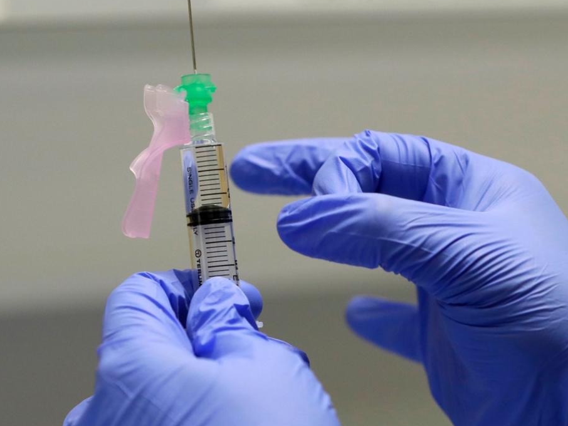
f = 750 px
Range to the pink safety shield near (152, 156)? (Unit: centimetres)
17.6 cm
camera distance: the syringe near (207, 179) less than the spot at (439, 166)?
Yes
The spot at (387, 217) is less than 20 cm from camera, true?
Yes
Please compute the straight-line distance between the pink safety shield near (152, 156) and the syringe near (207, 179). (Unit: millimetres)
14 mm
